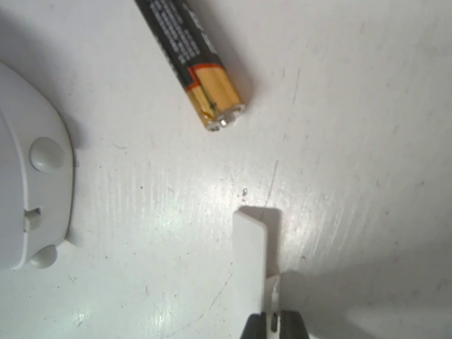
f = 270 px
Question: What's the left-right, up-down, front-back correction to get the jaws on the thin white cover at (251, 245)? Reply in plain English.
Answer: 2mm left, 22mm up and 10mm forward from the fingertips.

